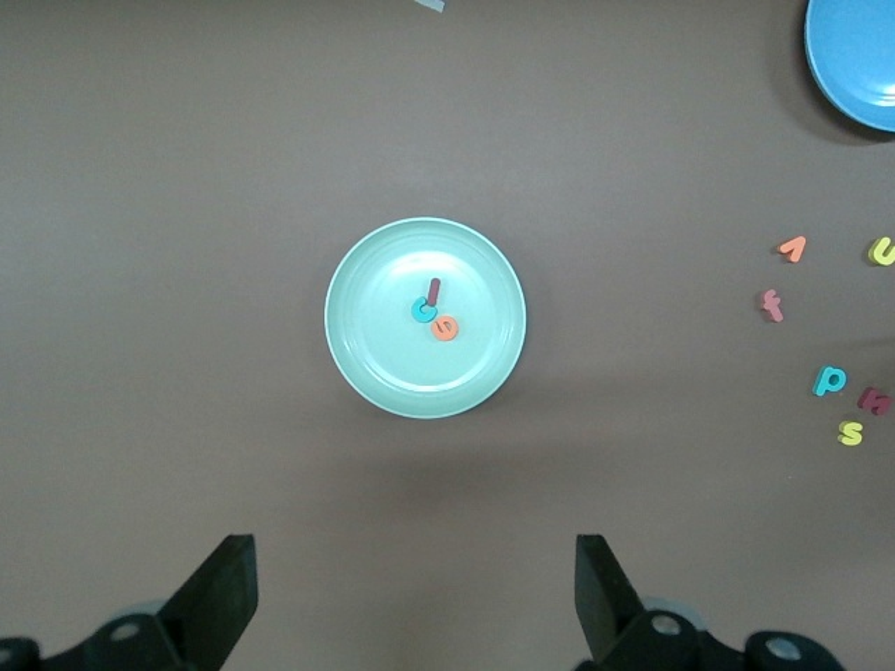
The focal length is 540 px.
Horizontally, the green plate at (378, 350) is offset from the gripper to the left.
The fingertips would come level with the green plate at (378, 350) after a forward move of 38.8 centimetres.
